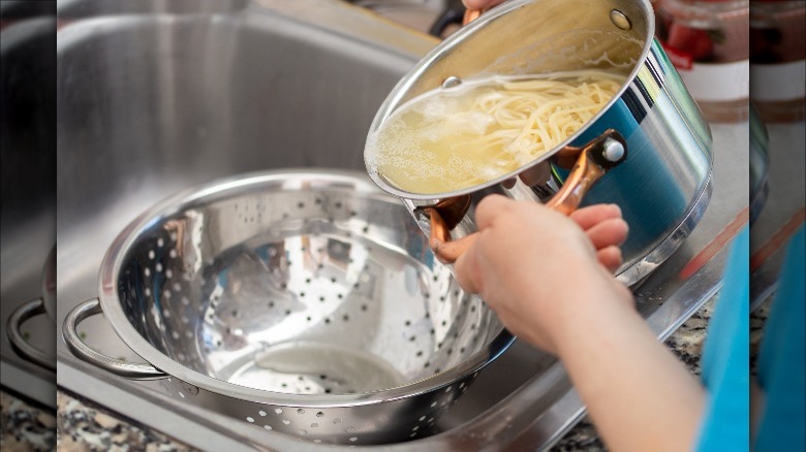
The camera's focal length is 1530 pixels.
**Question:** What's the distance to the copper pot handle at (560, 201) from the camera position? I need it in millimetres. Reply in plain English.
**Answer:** I'd estimate 731 mm.

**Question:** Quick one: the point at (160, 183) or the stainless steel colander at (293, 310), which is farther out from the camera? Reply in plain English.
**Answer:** The point at (160, 183) is farther.

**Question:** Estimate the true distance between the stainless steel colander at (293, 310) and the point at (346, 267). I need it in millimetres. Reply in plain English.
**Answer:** About 48 mm.

